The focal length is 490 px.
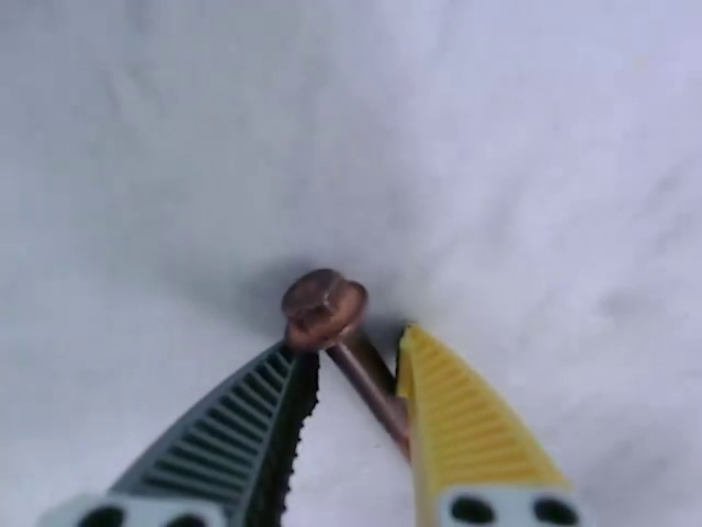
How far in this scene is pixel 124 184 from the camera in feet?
0.366

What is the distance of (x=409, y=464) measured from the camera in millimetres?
146

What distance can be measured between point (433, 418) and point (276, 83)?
0.247ft

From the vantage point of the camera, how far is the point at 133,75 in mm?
103

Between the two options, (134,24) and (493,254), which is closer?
(134,24)

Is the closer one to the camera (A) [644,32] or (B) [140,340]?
(A) [644,32]

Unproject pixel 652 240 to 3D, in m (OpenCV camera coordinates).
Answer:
(0.073, -0.005, 0.121)

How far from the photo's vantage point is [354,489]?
149mm

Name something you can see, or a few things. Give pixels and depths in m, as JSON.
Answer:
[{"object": "copper bolt", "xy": [326, 303], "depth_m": 0.109}]

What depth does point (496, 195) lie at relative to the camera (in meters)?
0.115

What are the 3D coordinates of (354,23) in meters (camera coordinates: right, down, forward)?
(0.001, -0.048, 0.101)

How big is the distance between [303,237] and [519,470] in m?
0.067

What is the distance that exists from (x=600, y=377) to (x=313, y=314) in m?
0.083

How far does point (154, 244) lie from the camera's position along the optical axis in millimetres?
117

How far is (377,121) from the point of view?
0.108 m

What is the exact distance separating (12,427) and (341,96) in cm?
12.6

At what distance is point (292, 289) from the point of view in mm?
120

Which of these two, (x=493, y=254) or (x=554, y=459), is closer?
(x=493, y=254)
